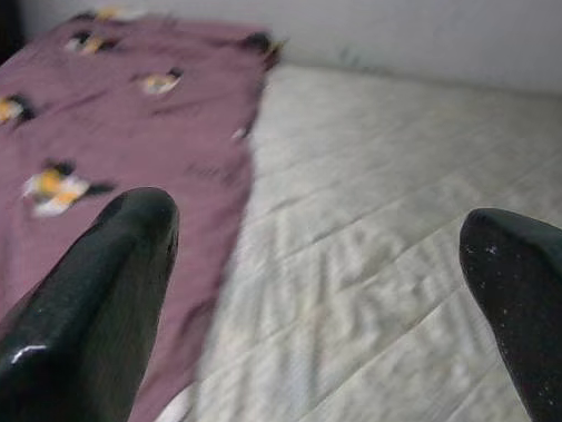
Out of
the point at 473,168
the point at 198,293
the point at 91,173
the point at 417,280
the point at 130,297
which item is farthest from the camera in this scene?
the point at 473,168

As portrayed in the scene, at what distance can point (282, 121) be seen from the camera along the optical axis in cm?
104.3

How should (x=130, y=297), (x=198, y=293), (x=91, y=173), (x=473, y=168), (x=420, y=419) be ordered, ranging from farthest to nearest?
(x=473, y=168) → (x=91, y=173) → (x=198, y=293) → (x=420, y=419) → (x=130, y=297)

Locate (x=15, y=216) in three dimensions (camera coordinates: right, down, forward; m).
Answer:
(-0.375, 0.007, 0.650)

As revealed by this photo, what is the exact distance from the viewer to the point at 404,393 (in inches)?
19.95

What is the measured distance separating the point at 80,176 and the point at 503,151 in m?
0.903

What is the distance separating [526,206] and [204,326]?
0.663 m

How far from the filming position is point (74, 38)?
3.997 feet

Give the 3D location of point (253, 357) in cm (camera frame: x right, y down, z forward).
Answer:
(-3.2, 16.6, 52.5)

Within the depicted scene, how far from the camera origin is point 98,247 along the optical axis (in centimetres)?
7.4

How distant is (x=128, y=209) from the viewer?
0.087 metres

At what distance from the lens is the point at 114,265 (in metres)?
0.070

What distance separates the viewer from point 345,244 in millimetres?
707

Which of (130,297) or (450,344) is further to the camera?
(450,344)

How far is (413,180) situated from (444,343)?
1.296ft

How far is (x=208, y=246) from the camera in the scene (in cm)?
63.3

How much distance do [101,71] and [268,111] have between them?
41.2 cm

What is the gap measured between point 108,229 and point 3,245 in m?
0.620

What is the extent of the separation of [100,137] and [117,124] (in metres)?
0.060

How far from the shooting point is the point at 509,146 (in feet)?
3.542

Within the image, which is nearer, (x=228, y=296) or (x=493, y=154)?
(x=228, y=296)

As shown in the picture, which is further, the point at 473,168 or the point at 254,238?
the point at 473,168

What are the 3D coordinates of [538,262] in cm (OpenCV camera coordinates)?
(4.3, 0.8, 7.5)
